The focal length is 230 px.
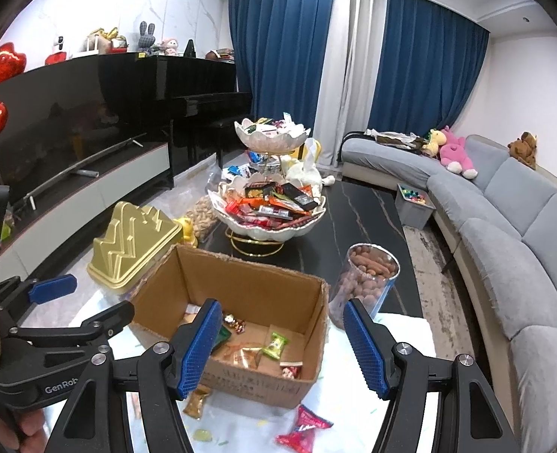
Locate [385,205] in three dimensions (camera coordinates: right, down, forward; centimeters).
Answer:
(43.5, -8.8, 87.3)

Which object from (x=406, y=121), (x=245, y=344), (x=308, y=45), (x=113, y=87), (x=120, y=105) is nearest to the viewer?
(x=245, y=344)

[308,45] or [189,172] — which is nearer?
[189,172]

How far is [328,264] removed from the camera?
1.836 ft

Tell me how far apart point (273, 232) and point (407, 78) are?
2.488 metres

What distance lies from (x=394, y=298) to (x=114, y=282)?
57.6cm

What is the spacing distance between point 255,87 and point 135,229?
2526mm

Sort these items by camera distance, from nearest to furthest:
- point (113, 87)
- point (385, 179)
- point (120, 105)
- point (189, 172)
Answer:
point (189, 172), point (113, 87), point (120, 105), point (385, 179)

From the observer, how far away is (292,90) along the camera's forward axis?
2227 millimetres

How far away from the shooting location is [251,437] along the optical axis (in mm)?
224

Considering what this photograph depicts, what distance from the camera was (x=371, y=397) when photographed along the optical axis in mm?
280

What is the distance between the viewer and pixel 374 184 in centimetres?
177.7

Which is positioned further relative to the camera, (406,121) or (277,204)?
(406,121)

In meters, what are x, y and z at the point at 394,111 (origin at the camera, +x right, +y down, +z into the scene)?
(1.268, -1.290, 2.095)

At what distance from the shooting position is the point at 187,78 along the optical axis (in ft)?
5.408

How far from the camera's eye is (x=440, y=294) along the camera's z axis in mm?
992

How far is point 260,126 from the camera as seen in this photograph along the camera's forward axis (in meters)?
0.554

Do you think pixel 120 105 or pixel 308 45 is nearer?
pixel 120 105

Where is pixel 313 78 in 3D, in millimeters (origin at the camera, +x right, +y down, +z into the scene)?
(369, -1602, 2105)

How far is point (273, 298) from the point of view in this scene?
342mm

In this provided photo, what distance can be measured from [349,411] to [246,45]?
9.879 ft

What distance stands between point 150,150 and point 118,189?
1.202 ft

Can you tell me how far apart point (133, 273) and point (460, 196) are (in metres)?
1.632
